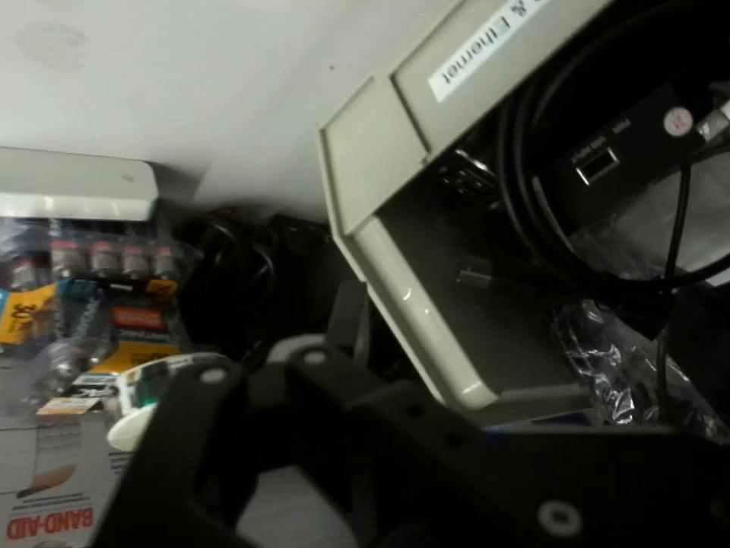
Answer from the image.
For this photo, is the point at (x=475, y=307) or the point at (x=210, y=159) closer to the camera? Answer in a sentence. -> That's the point at (x=475, y=307).
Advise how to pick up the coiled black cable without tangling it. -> Grip the whole coil together, lift slowly
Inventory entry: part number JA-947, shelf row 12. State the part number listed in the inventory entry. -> JA-947
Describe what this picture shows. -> A dark gripper reaches over a cluttered surface with packaged batteries, a Band-Aid box and an open bin holding black cables and clear plastic bags.
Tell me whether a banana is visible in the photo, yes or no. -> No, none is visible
